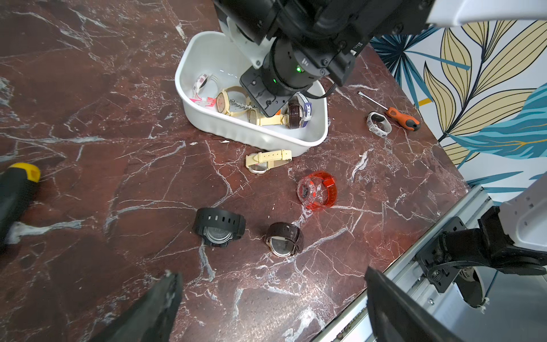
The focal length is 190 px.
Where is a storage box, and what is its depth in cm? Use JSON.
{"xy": [237, 130], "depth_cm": 29.1}
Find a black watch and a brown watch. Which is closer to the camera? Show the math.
Black watch: at (218, 227), depth ≈ 20.8 cm
Brown watch: at (284, 238), depth ≈ 26.4 cm
Depths: 20.8 < 26.4
Answer: black watch
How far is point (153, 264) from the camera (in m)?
0.225
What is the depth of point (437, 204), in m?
0.469
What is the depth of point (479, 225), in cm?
35.1
